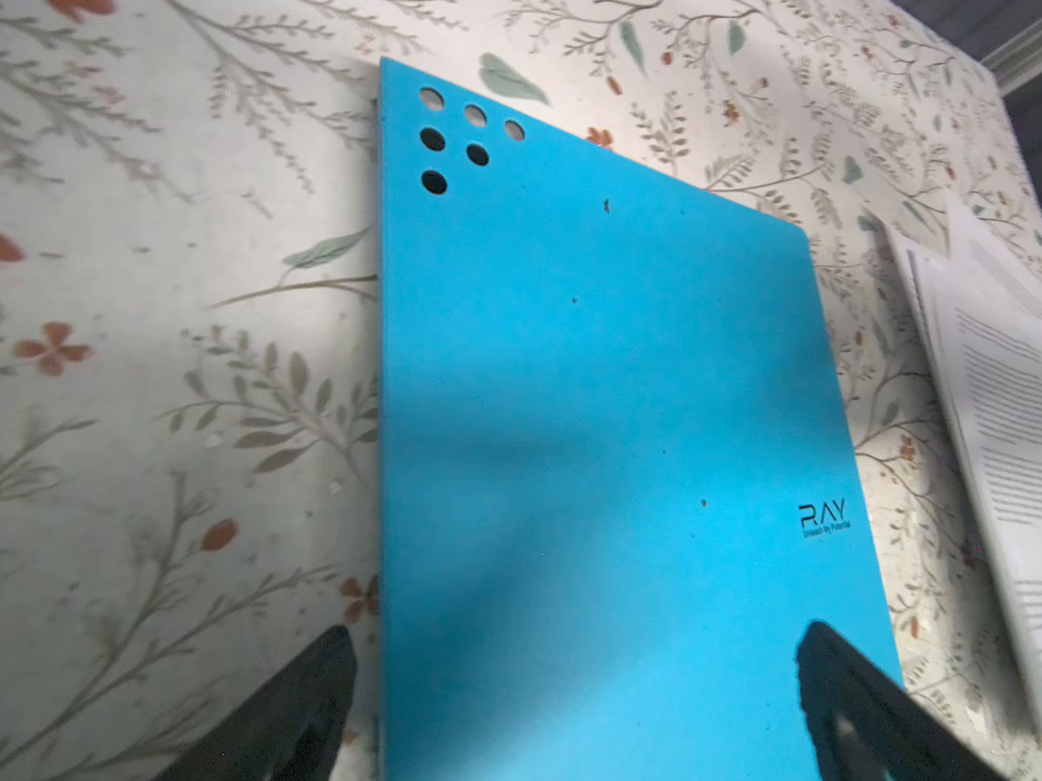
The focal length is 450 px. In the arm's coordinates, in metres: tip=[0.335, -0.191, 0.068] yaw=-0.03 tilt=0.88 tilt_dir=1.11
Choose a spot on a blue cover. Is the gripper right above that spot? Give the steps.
Blue cover: at (626, 527)
Where the gripper would land: (506, 625)
Gap right in the image ≈ 0.041 m
Gap up in the image ≈ 0.025 m
Image right, in the arm's axes = (cos(yaw), sin(yaw)) = (cos(-0.03), sin(-0.03)) = (1.000, -0.030)
Image up, in the arm's axes = (-sin(yaw), cos(yaw)) = (0.030, 1.000)
Move = gap right · image right + gap up · image up = 0.041 · (1.000, -0.030) + 0.025 · (0.030, 1.000) = (0.042, 0.024) m
New position = tip + move = (0.335, -0.191) + (0.042, 0.024) = (0.377, -0.167) m
Distance to move = √(0.042² + 0.024²) = 0.048 m
Lined up (within 0.02 m)? 0.048 ≥ 0.02, so no
